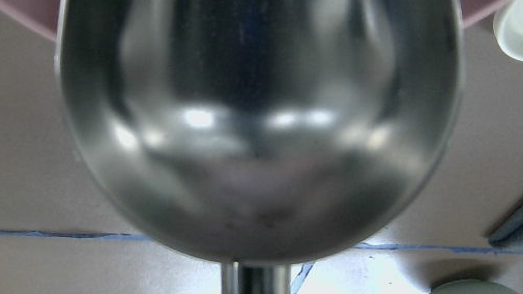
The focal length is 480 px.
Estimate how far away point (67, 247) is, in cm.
43.8
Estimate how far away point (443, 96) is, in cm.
11.0
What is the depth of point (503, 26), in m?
0.255
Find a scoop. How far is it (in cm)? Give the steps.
Position in the image: (258, 57)
Edge pixels: (57, 53), (459, 53)
Span in the image = 459 - 57 = 402 px
True span: about 9.3 cm
Depth = focal length * true span / span in the image = 480 * 9.3 / 402 = 11.1 cm
